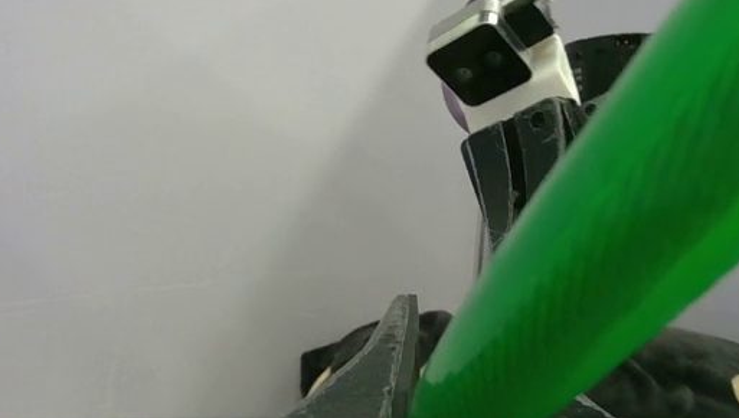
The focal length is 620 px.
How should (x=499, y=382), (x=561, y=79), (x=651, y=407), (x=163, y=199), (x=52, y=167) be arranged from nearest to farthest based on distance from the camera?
(x=499, y=382), (x=561, y=79), (x=651, y=407), (x=52, y=167), (x=163, y=199)

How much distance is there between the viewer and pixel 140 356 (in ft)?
2.460

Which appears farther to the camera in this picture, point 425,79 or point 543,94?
point 425,79

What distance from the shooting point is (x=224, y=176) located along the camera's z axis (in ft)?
2.624

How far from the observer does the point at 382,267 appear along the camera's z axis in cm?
98.1

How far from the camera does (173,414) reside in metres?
0.781

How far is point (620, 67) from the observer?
1.068 feet

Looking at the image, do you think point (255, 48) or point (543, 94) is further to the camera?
point (255, 48)

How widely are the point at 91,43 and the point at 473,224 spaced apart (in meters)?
0.664

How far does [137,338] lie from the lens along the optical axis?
0.747 m

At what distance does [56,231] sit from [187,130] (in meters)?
0.177

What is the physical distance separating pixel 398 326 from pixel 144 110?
0.676 meters

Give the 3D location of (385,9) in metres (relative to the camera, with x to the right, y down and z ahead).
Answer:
(0.027, -0.296, 0.939)

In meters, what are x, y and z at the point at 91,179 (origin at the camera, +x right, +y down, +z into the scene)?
(-0.289, -0.030, 0.704)

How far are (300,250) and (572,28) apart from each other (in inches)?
22.62

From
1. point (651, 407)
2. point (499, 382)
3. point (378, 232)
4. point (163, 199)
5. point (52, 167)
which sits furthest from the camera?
point (378, 232)

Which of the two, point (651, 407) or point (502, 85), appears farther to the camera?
point (651, 407)

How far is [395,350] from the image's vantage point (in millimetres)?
106

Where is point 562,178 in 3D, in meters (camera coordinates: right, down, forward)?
(0.019, -0.003, 0.059)

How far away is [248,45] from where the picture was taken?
0.807 metres

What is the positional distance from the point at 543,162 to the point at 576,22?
2.739ft

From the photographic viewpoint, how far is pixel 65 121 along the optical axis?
684 mm

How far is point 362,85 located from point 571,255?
0.888 meters
